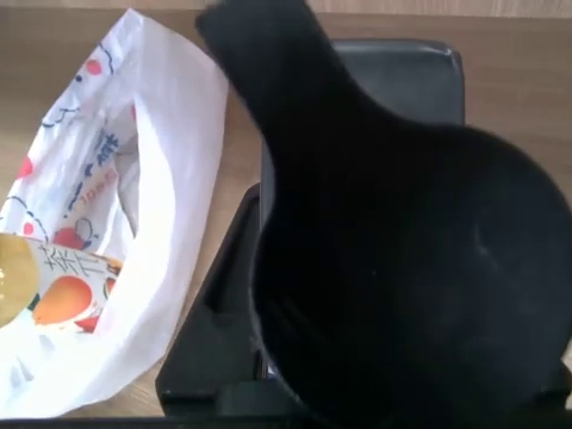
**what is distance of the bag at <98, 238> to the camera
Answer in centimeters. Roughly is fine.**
Depth: 39 cm.

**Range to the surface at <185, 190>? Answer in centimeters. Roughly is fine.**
The camera is 33 cm from the surface at <185, 190>.

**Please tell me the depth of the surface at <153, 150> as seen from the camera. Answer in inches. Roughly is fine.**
The camera is 13 in from the surface at <153, 150>.

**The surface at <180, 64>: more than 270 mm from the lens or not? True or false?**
true

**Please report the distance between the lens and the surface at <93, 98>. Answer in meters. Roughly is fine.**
It's roughly 0.37 m from the lens.

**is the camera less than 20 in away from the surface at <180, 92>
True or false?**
true

